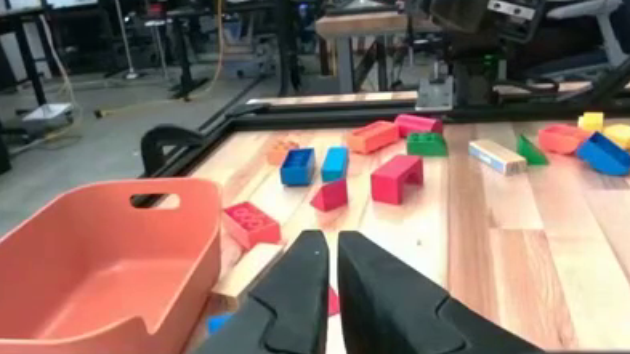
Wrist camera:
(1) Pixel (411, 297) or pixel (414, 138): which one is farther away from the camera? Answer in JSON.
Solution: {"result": "pixel (414, 138)"}
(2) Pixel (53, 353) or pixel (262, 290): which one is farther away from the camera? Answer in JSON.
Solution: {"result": "pixel (53, 353)"}
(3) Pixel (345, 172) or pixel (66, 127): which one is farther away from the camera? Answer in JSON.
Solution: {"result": "pixel (66, 127)"}
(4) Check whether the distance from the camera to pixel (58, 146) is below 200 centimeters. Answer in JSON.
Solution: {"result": false}
